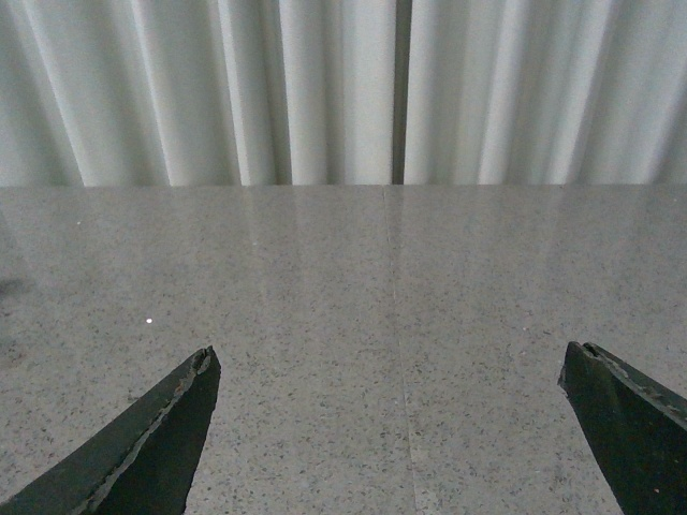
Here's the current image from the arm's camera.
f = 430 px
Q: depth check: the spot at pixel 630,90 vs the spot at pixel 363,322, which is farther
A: spot at pixel 630,90
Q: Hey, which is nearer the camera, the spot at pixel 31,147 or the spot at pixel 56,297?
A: spot at pixel 56,297
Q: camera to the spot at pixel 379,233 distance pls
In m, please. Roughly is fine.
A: 0.52
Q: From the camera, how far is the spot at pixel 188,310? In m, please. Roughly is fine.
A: 0.39
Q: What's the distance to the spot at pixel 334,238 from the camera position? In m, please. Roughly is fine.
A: 0.51
